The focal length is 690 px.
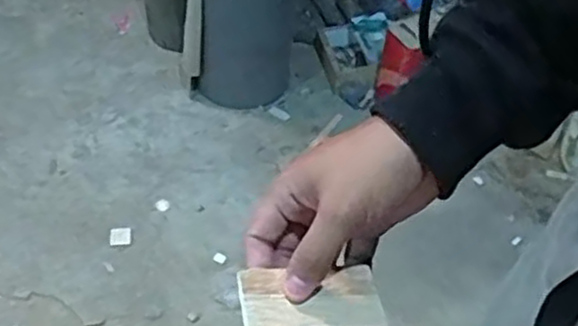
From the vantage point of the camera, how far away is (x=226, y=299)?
1.424 meters

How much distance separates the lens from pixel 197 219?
154.4 centimetres

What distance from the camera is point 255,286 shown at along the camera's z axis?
40.8 centimetres

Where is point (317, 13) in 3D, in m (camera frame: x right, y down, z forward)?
(0.082, -0.438, 2.019)

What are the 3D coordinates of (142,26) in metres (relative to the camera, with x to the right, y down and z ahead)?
(-0.442, -0.410, 2.035)

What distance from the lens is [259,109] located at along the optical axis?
5.946ft

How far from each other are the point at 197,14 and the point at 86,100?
0.436m

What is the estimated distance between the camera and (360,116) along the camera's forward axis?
68.91 inches

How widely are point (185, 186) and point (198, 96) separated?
0.967 ft

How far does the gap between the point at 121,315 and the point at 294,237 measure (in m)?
1.056

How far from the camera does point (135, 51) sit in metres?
1.971

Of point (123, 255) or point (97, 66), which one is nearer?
point (123, 255)

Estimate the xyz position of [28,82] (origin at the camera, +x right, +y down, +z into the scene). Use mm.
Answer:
(-733, -225, 1876)

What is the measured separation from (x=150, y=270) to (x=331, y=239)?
114.0 cm

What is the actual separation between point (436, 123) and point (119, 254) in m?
1.204

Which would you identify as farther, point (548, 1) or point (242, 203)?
point (242, 203)

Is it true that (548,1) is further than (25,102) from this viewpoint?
No

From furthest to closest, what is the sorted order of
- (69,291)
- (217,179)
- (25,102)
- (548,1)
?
(25,102) → (217,179) → (69,291) → (548,1)

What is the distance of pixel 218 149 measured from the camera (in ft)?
5.435

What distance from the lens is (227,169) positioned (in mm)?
1633

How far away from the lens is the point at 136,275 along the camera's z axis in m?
1.456

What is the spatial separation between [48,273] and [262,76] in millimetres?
768

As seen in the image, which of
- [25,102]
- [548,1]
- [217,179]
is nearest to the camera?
[548,1]
